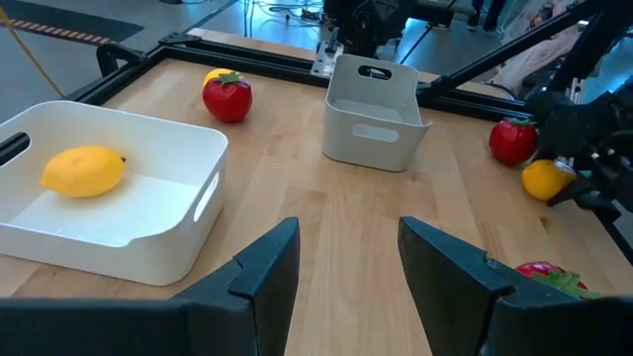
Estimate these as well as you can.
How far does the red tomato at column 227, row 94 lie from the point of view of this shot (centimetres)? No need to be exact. 44cm
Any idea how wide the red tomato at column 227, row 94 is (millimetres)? 67mm
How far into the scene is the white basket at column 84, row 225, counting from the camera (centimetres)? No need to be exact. 31cm
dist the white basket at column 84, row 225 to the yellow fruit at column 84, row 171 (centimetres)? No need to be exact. 5cm
